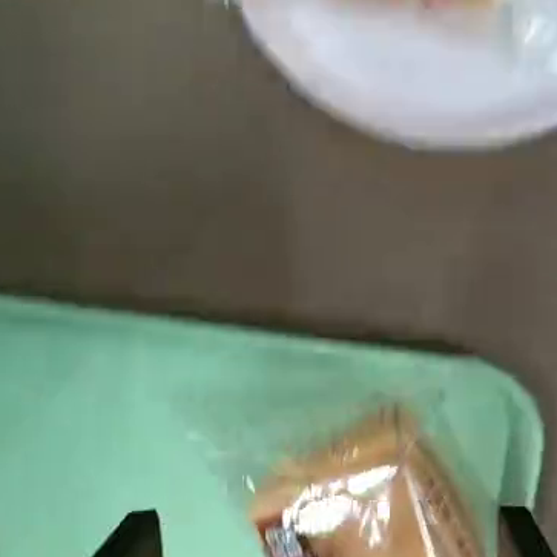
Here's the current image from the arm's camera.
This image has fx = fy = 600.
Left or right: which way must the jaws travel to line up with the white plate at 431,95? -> Confirmed: right.
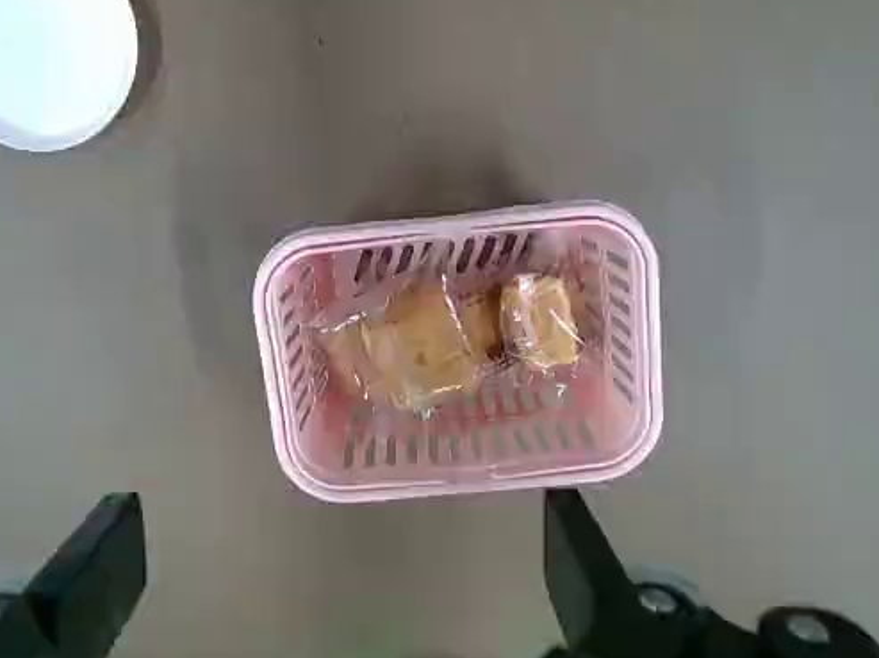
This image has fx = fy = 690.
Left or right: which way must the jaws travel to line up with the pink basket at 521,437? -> Confirmed: right.
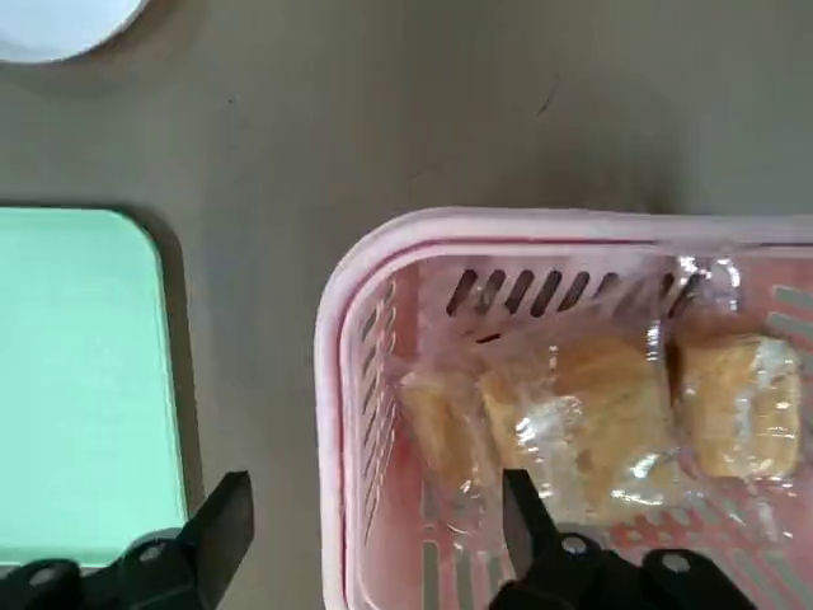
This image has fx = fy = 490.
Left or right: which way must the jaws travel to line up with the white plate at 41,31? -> Confirmed: left.
